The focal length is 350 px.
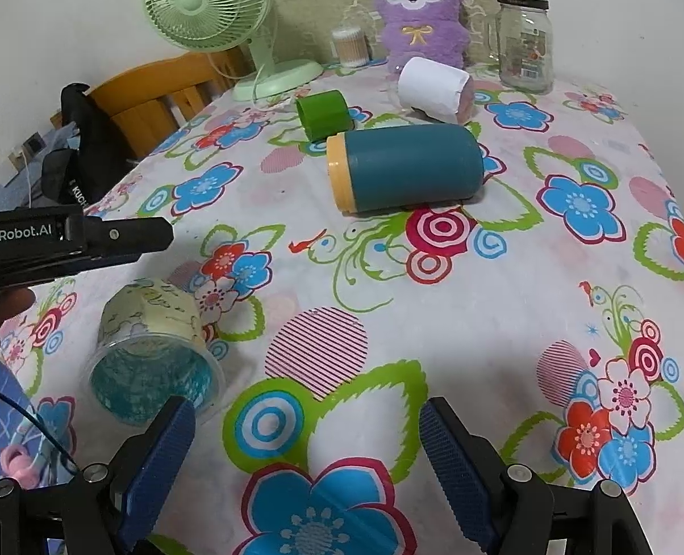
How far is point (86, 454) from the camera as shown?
167 millimetres

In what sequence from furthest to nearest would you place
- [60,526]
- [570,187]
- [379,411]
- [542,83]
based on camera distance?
[542,83] > [570,187] > [379,411] > [60,526]

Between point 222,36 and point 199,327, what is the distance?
498mm

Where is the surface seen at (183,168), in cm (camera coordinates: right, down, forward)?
(-20.1, -14.6, 40.6)

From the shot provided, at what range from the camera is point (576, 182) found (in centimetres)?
24.9

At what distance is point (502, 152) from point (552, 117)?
135 millimetres

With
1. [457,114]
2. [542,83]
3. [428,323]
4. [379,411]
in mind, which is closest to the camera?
[379,411]

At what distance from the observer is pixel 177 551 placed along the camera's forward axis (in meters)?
0.124

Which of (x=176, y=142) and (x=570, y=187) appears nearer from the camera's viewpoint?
(x=570, y=187)

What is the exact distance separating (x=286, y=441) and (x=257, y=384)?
0.040 meters

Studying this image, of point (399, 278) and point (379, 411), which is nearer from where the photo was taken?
point (379, 411)

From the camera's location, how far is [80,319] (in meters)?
0.260

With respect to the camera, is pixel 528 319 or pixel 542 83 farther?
pixel 542 83

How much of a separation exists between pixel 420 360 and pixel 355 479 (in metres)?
0.070

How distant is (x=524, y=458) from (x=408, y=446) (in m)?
0.058

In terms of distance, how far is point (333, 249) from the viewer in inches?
9.62

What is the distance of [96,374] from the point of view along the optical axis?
0.447 ft

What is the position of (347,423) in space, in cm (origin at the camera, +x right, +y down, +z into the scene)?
(0.4, 7.2, 16.3)

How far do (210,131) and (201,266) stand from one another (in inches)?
12.41

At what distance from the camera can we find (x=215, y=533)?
0.431ft

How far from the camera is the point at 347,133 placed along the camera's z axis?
24.0cm

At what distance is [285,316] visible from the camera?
21.4 cm

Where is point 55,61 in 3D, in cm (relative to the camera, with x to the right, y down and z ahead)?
(-93.1, -78.7, 71.4)
